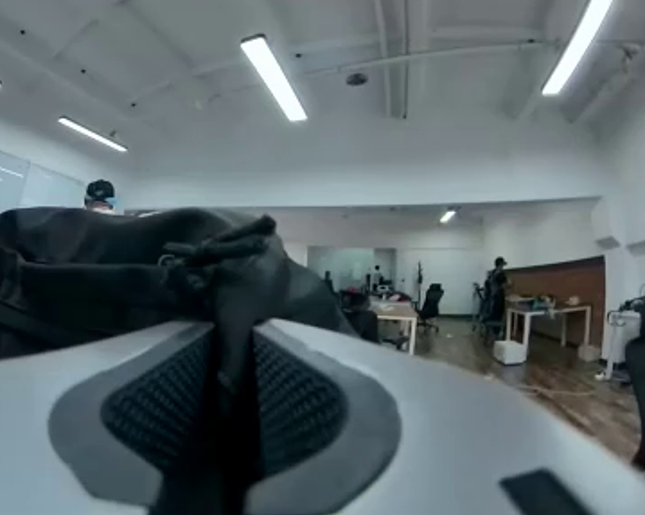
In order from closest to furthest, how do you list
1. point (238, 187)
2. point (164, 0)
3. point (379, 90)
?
point (164, 0), point (379, 90), point (238, 187)

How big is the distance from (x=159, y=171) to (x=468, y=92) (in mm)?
5422

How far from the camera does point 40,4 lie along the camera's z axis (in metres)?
1.03

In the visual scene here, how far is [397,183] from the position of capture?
3.68 m

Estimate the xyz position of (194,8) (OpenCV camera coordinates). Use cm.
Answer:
(-115.4, -254.5, 179.4)

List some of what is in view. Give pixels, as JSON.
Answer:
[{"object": "bag", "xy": [97, 262]}]

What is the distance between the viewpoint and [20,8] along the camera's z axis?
91.9 cm

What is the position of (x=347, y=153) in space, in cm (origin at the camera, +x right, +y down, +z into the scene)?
(41.5, -146.8, 380.9)

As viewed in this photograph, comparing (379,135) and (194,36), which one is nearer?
(194,36)

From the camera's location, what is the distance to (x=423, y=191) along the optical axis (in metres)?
3.62

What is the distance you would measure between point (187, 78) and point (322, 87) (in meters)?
1.94

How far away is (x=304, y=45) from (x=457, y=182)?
258.3 cm

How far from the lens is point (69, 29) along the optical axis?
4.992ft

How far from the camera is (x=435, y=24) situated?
211.2 centimetres

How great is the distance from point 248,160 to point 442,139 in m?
2.94

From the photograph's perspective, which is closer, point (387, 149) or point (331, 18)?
point (331, 18)

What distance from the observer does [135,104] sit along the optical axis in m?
3.37

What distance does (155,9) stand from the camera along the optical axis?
169.4cm
